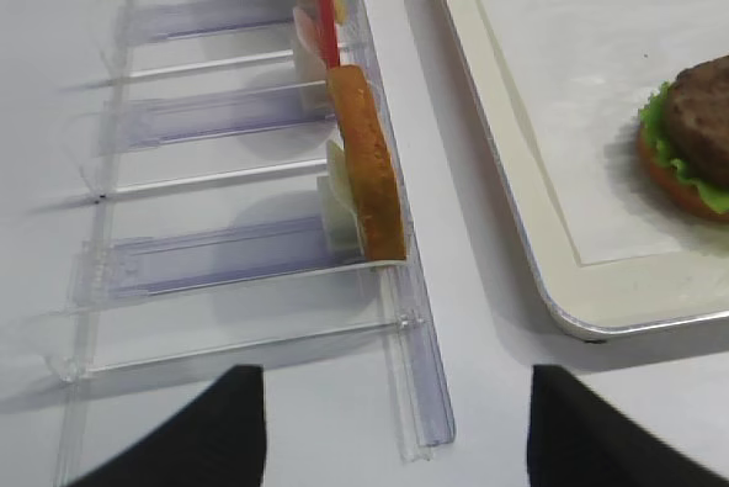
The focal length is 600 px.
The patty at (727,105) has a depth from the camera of 32.7cm.
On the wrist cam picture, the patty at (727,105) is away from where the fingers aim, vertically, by 3.2cm up.
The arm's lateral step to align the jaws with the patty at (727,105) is 17.9cm right.
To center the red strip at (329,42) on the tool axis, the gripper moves 3.6cm left and 6.4cm up.
